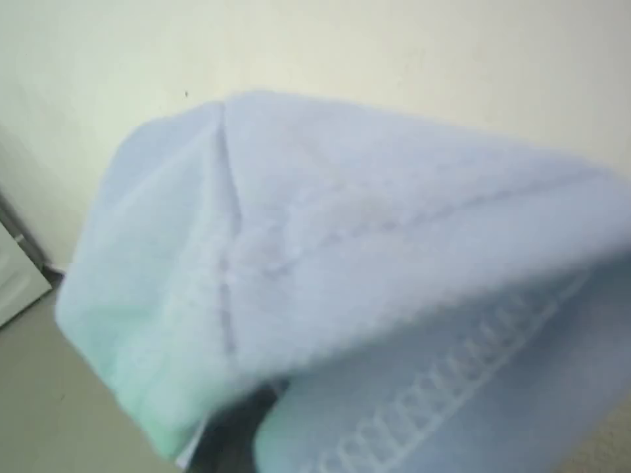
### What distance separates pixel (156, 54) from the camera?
The camera is 45.4 cm from pixel (156, 54).

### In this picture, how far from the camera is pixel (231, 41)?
Somewhere near 39.1 cm.

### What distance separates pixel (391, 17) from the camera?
Maybe 30.0 cm.

